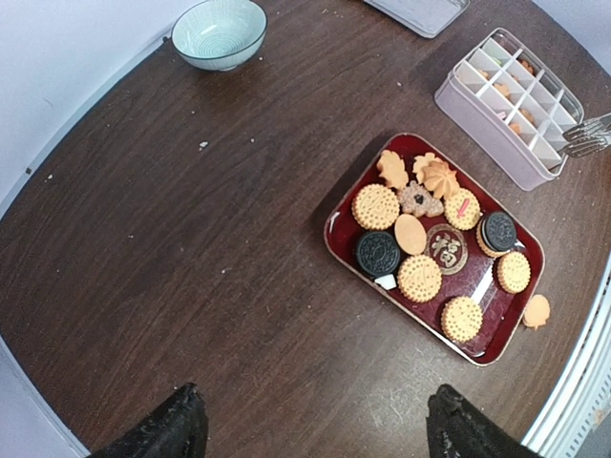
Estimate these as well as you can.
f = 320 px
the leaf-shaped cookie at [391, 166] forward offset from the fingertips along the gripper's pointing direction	26.2 cm
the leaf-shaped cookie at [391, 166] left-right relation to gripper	Right
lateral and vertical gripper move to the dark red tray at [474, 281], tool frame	17.4 cm right and 9.0 cm down
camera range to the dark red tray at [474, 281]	32.3 cm
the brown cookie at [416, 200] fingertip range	27.1 cm
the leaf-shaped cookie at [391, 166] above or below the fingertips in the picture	Above
